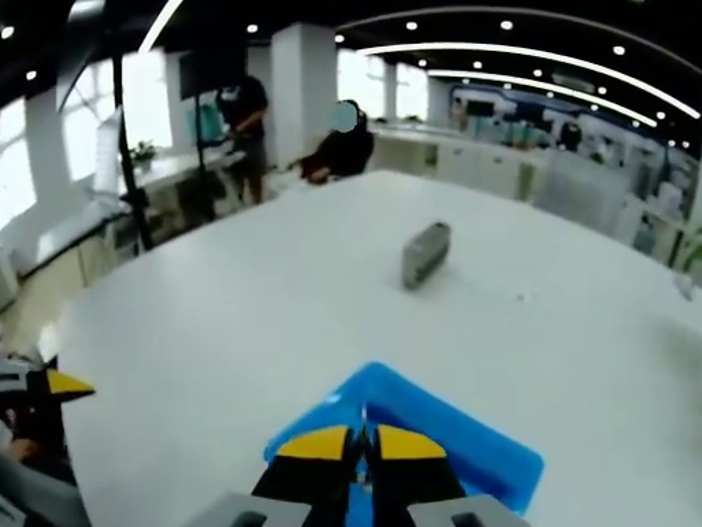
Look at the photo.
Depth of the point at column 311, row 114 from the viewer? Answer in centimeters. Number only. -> 311
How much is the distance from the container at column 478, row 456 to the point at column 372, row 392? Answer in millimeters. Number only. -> 108
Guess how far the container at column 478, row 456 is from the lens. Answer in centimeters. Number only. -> 18
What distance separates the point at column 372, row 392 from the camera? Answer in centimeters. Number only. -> 23
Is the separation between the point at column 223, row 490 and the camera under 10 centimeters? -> no
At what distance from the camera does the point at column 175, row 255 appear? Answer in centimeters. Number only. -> 53
